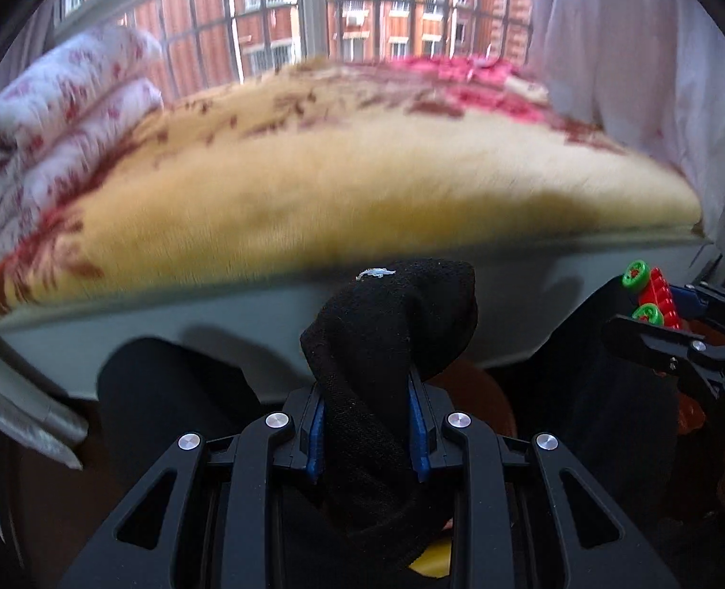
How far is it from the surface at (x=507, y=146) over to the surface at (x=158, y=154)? 0.437 meters
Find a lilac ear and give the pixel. There isn't a lilac ear in this view.
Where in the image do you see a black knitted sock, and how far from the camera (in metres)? (x=392, y=348), 0.096 meters
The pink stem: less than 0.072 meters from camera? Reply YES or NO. This photo doesn't show any pink stem.
